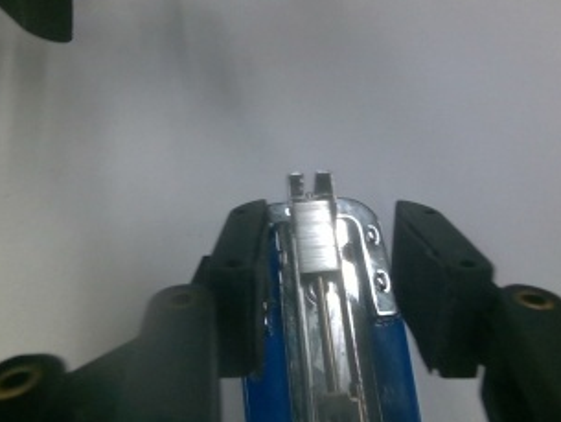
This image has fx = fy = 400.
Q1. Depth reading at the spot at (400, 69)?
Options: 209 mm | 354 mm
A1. 209 mm

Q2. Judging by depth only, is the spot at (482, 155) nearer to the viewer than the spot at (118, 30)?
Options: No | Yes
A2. Yes

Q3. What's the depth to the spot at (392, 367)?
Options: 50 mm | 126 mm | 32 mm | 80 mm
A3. 126 mm

